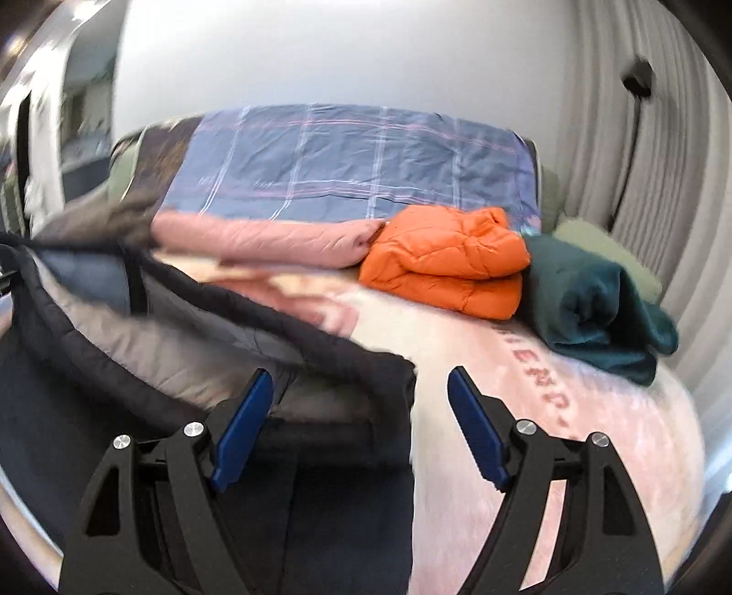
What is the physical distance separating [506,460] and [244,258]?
0.44 meters

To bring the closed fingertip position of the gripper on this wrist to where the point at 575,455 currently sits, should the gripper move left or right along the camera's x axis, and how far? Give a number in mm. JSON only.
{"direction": "right", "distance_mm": 63}

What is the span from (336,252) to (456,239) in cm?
16.5

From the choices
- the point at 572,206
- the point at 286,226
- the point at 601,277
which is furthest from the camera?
the point at 572,206

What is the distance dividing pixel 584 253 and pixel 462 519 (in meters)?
0.32

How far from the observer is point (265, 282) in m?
0.37

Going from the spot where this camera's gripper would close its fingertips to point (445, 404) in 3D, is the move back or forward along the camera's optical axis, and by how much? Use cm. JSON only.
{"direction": "forward", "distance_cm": 9.3}

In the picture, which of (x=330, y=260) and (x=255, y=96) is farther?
(x=255, y=96)

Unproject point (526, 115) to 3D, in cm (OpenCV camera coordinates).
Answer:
(82.5, -91.8, 101.8)

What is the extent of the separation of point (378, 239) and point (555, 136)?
1417mm

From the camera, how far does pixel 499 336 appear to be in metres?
0.30

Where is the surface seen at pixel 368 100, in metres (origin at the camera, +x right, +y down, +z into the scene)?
(0.024, -0.888, 1.040)

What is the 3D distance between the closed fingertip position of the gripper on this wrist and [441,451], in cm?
11.4

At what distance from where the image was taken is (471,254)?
0.32m

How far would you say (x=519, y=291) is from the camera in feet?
1.06

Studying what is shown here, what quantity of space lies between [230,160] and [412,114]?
0.78m

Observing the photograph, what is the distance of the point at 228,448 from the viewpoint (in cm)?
6.7

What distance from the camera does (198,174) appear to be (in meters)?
0.95

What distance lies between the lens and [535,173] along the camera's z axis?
0.96 metres

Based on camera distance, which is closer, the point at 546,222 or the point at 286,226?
the point at 286,226

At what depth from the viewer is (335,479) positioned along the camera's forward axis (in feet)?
0.50

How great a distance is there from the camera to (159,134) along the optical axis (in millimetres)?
982

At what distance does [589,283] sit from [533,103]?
1.38 metres

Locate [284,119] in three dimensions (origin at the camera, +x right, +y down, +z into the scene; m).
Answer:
(-0.332, -0.753, 0.982)

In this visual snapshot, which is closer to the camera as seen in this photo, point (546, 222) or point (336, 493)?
point (336, 493)

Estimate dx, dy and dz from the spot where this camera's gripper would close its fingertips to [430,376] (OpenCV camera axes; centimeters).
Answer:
(6.2, 3.7, 12.1)

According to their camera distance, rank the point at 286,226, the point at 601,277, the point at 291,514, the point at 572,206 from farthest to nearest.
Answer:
the point at 572,206 > the point at 286,226 > the point at 601,277 > the point at 291,514
